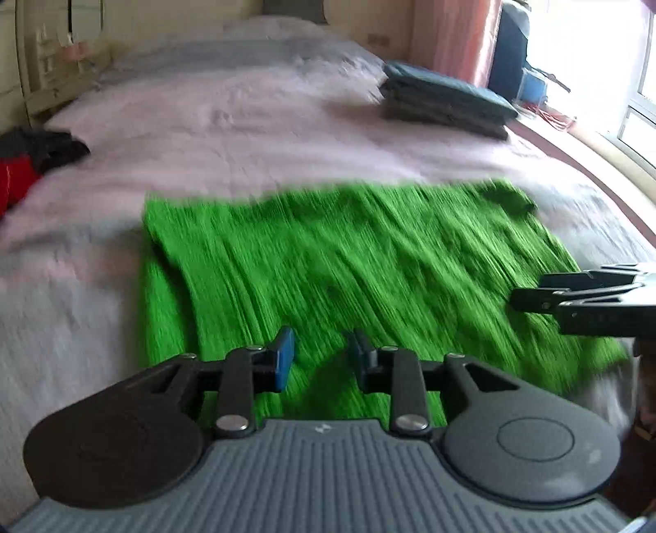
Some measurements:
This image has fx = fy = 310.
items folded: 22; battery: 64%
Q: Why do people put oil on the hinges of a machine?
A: Oil reduces friction so the hinges move smoothly and wear out more slowly.
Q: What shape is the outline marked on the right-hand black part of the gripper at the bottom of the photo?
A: The outline is round, like a circle seen at an angle.
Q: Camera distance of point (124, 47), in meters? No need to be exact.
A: roughly 1.29 m
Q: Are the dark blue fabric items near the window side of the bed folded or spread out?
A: They are folded and stacked in a neat pile.
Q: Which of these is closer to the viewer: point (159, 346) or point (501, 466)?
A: point (501, 466)
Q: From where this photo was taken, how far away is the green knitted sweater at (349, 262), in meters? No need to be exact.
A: roughly 0.21 m
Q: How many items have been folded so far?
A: 22 items
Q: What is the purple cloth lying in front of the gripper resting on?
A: The cloth is green, and it's on a bed.
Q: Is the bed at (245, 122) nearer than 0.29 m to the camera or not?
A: no
